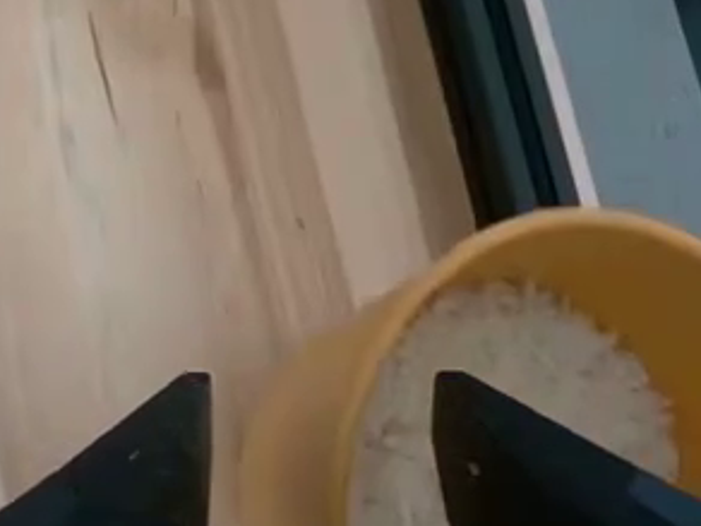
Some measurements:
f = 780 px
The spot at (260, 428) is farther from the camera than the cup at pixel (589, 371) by 1.8 in.
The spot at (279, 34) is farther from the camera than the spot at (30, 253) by 1.4 in.
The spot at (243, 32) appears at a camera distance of 8.2 in.
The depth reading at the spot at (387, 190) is 8.5 in.
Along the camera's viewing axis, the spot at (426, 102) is 8.8 in out.
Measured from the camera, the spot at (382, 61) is 8.8 in away.
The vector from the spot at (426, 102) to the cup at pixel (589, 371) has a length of 4.5 in.
